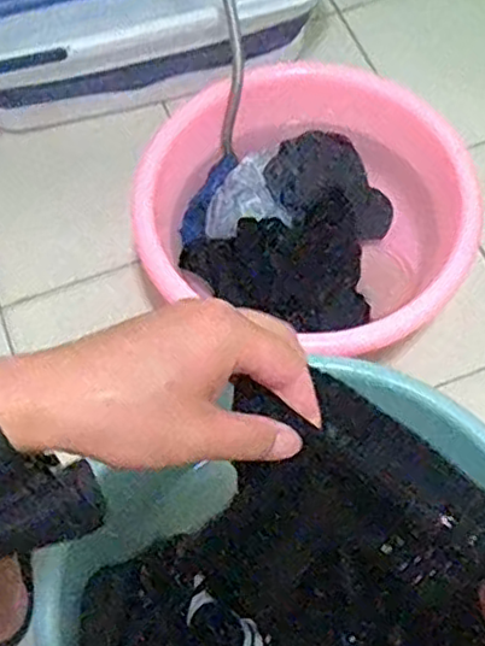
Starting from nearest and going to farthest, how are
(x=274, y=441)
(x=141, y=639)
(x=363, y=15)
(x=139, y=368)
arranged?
(x=139, y=368) < (x=274, y=441) < (x=141, y=639) < (x=363, y=15)

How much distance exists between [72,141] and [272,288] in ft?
1.266

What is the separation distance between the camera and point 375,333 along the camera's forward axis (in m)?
0.777

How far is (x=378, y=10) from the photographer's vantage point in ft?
3.816

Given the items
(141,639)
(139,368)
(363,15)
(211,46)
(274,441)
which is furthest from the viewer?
(363,15)

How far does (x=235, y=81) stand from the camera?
0.910 meters

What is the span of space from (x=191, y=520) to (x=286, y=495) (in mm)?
90

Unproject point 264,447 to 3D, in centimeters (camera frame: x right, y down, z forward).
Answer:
(1.0, 5.9, 35.0)

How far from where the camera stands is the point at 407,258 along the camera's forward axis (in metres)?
0.910

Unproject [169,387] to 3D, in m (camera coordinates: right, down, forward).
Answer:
(-0.031, 0.027, 0.314)

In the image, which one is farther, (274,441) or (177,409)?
(274,441)

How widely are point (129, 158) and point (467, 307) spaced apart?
497 mm

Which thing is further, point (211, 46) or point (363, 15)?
point (363, 15)

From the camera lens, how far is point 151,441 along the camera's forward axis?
1.030 ft

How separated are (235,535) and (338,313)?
302 millimetres

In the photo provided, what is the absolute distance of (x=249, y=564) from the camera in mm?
665

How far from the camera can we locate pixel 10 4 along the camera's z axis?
3.519 feet

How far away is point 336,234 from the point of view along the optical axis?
0.917m

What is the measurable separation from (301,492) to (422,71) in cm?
71.9

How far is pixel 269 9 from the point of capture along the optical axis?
3.170 ft

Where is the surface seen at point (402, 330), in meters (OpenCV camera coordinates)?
(0.166, 0.009, 0.788)

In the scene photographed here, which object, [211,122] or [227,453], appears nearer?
[227,453]

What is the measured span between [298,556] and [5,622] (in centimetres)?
29.9
